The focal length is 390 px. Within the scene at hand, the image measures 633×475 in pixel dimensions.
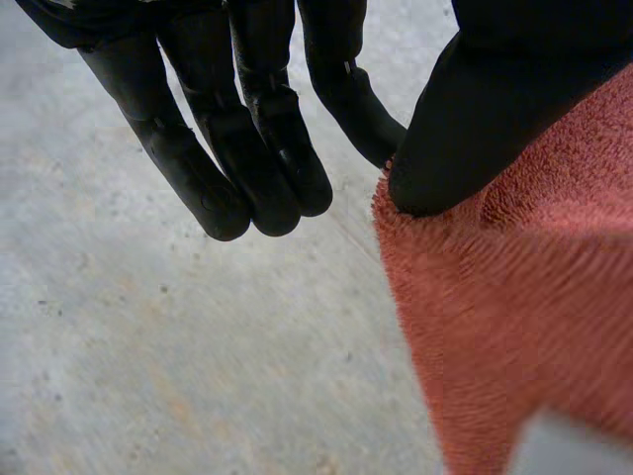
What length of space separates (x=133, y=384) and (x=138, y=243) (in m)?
0.215

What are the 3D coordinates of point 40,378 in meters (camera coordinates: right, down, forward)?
(-0.399, 0.198, 0.554)

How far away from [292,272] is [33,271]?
0.424 m

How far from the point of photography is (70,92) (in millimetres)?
765

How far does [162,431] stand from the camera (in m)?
0.507

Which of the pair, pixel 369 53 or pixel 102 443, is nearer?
pixel 102 443

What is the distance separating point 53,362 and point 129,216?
0.244 metres

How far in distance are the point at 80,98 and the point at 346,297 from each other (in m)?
0.653

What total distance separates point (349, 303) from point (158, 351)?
0.281 metres

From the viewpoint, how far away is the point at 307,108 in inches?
27.43

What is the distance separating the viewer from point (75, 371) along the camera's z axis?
1.811 ft

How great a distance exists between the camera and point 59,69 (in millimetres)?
790

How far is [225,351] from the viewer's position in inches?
21.28

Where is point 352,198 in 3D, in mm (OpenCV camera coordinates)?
(56, -68, 621)

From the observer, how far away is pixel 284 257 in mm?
587

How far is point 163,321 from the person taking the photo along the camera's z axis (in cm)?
56.7

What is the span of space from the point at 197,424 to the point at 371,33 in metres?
0.722

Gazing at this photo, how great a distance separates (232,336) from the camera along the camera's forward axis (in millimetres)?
547

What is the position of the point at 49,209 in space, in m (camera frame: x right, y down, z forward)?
(-0.462, -0.054, 0.665)

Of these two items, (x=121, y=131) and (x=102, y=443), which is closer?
(x=102, y=443)

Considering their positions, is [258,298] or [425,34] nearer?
[258,298]
